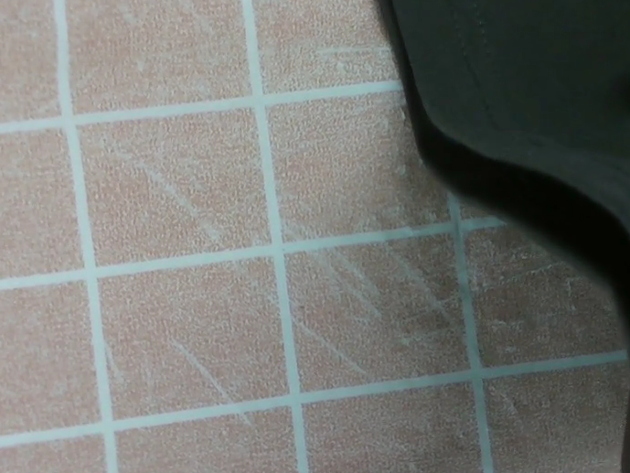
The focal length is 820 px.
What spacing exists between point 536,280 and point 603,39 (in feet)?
0.221

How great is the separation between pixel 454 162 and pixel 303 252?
0.155 feet

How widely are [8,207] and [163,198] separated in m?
0.039

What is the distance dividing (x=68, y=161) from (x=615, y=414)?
0.527ft

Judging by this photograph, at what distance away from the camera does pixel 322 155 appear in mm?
222

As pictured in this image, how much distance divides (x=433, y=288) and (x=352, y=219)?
0.029 metres

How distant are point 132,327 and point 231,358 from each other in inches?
1.07

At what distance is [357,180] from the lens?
0.727ft

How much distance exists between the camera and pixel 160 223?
223mm

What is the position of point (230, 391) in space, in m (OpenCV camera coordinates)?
(-0.022, 0.041, 0.222)

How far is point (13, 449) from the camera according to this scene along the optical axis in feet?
0.733

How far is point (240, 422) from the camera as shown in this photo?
0.727ft

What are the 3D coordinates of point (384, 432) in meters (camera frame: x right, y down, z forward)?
(0.019, 0.052, 0.220)

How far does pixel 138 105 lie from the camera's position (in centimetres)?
22.3

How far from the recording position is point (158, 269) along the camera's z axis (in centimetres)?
22.3

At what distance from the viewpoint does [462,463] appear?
22.0 cm

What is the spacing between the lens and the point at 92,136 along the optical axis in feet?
0.734

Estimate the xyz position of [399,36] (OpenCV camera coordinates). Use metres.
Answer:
(0.023, -0.054, 0.220)
